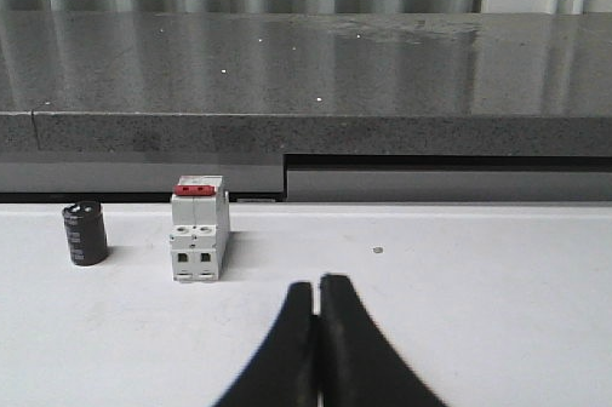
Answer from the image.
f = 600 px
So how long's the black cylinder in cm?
5.3 cm end to end.
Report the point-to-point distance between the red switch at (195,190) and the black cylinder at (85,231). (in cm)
About 9.9 cm.
